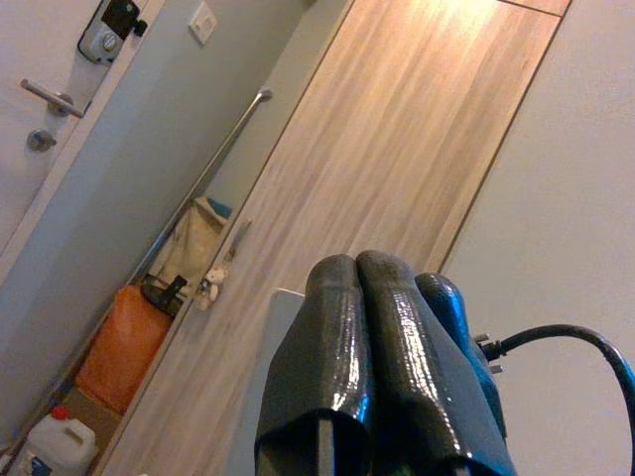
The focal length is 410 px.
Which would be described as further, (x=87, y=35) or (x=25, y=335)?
(x=25, y=335)

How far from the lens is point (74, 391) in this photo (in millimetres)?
1102

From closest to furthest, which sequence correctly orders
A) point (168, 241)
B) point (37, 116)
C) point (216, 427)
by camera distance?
1. point (37, 116)
2. point (216, 427)
3. point (168, 241)

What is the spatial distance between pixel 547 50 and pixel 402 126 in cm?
33.8

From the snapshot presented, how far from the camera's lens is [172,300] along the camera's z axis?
3.664ft

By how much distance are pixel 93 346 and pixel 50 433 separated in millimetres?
225

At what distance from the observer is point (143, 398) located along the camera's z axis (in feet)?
3.187

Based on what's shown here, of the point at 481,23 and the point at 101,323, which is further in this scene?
the point at 101,323

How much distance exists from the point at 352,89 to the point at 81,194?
664 mm

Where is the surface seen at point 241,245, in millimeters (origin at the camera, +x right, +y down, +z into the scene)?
(-190, 10, 949)

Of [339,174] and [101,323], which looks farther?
[101,323]

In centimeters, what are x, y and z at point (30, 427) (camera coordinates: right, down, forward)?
(-78.7, 50.2, 106.9)

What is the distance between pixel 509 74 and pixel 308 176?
1.599ft

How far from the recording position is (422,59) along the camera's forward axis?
2.917 ft

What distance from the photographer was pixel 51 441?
97.6cm

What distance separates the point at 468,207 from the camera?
0.832 meters

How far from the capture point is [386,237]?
2.846 feet

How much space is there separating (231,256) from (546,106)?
75.4 cm

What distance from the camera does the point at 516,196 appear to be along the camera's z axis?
787 millimetres

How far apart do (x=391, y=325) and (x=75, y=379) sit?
1316mm

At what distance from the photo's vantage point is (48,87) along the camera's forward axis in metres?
0.747

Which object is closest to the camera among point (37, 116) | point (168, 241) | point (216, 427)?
point (37, 116)

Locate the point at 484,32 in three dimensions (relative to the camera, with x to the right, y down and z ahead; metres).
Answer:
(0.360, -0.463, 0.870)
